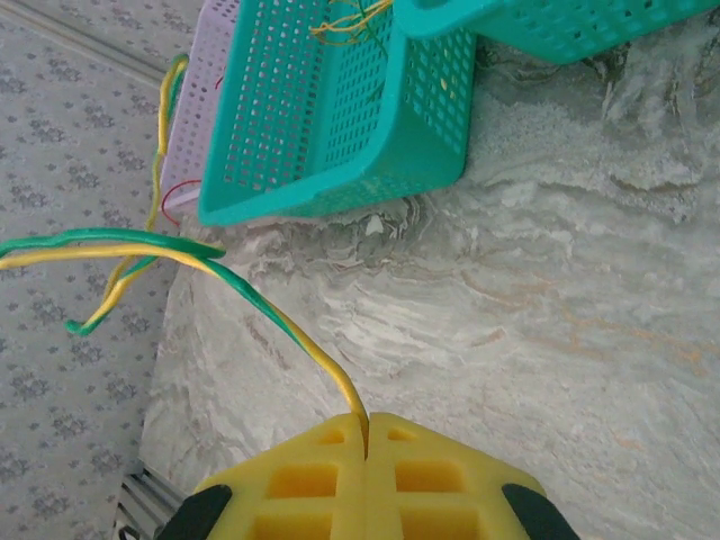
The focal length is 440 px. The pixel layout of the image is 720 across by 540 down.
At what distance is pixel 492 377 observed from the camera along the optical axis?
261 millimetres

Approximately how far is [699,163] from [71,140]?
0.861 meters

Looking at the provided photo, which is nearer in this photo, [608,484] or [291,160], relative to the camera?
[608,484]

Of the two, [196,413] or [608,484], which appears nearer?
[608,484]

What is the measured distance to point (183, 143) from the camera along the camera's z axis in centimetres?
65.3

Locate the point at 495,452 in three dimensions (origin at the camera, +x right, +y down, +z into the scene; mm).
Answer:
(77, 104, 249)

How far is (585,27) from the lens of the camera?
0.702 ft

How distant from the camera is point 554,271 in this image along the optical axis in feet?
0.808

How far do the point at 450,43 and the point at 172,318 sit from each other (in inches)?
24.01

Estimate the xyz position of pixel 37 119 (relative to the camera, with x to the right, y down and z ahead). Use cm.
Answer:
(-52.9, -24.6, 71.0)

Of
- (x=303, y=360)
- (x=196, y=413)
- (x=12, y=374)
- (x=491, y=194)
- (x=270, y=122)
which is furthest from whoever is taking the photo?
(x=12, y=374)

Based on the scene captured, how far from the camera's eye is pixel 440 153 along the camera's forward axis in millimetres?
279

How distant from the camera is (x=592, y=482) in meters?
0.209

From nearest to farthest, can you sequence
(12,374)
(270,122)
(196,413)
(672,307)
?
(672,307)
(270,122)
(196,413)
(12,374)

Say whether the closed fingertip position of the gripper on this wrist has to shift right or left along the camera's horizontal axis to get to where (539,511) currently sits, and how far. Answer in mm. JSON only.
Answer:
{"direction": "right", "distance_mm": 22}

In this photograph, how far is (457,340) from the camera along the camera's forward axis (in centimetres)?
28.6

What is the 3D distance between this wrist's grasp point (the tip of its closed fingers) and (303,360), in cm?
32.7

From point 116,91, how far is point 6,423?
57.9cm

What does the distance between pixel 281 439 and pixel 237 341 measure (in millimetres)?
151

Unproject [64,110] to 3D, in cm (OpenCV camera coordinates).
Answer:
(-50.3, -27.1, 73.6)

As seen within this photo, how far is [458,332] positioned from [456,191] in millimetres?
101

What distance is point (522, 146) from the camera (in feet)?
0.917

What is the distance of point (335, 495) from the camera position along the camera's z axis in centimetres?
6.2

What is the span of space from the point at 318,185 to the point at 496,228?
0.383 ft

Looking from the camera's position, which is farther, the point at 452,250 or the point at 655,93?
the point at 452,250

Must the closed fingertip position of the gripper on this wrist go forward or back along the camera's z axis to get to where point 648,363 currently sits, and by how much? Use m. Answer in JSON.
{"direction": "forward", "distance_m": 0.109}

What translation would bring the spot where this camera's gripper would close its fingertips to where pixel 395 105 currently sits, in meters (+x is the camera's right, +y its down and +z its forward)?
(0.016, -0.117, 0.122)
